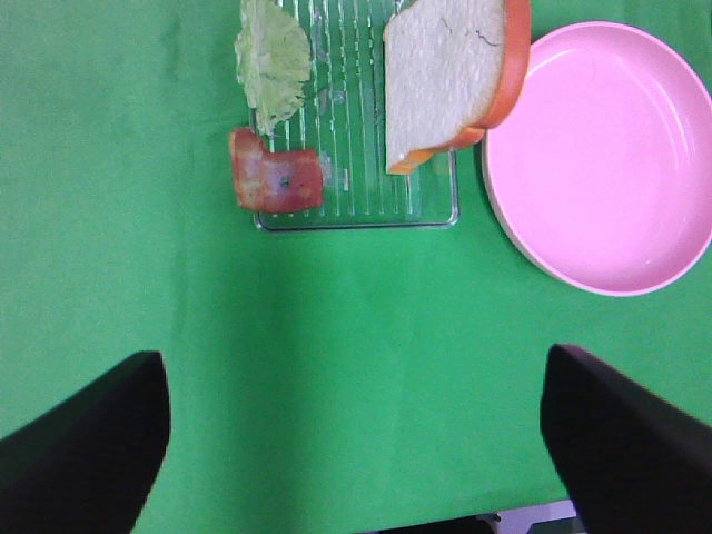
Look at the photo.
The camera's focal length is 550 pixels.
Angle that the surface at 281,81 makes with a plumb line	65 degrees
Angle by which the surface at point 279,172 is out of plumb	84 degrees
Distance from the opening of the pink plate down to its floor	0.028m
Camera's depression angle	75 degrees
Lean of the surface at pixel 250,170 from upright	26 degrees
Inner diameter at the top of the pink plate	0.198m
